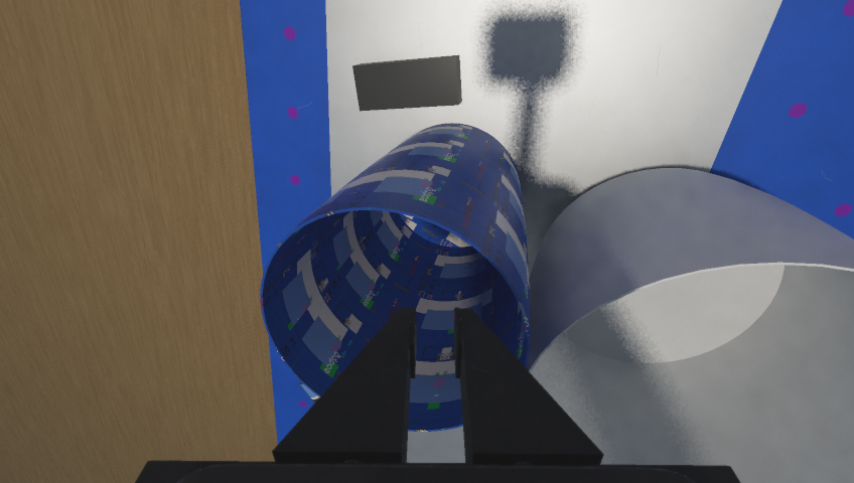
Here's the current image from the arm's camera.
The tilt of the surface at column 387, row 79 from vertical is 90 degrees.
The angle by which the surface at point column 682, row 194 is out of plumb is 4 degrees.
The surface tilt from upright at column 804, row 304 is 8 degrees.
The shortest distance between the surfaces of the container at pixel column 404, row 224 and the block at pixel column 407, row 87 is 1.4 cm.
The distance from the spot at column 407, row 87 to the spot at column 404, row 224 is 11.4 cm.
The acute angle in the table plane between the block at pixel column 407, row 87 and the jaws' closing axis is 5 degrees.
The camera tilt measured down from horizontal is 60 degrees.
